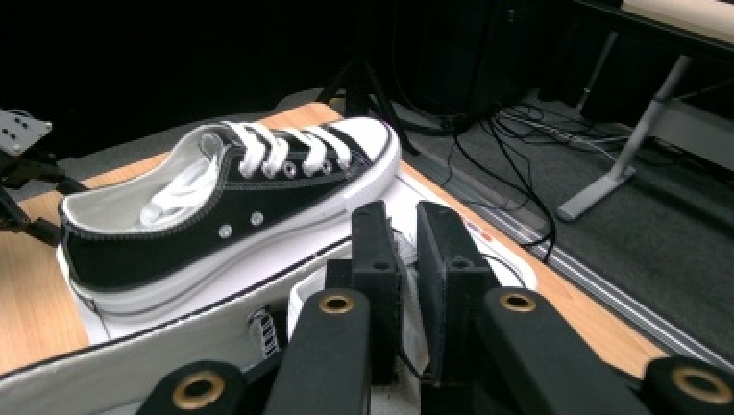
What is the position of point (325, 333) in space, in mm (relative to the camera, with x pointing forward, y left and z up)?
(62, 6, -19)

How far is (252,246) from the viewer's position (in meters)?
0.265

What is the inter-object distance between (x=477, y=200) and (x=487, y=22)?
0.672 meters

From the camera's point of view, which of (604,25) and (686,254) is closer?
(604,25)

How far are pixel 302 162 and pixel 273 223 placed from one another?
0.045 m

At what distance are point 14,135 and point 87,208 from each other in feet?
0.880

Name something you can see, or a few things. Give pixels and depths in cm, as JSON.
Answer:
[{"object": "black-and-white sneaker", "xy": [239, 195], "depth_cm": 25.0}]

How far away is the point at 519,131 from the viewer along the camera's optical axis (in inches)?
78.79

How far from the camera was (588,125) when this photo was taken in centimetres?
206.1

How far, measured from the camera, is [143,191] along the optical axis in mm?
255

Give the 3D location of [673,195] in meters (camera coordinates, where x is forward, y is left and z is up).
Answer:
(1.730, -1.277, 0.052)

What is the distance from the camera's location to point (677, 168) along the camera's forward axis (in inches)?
73.43

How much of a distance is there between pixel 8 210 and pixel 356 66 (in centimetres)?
136.5

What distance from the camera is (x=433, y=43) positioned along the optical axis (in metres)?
1.753

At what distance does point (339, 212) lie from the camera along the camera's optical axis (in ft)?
0.973

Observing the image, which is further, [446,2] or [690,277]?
[446,2]

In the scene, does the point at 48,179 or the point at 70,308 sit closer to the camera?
the point at 70,308

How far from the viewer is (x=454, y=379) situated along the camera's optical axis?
7.9 cm
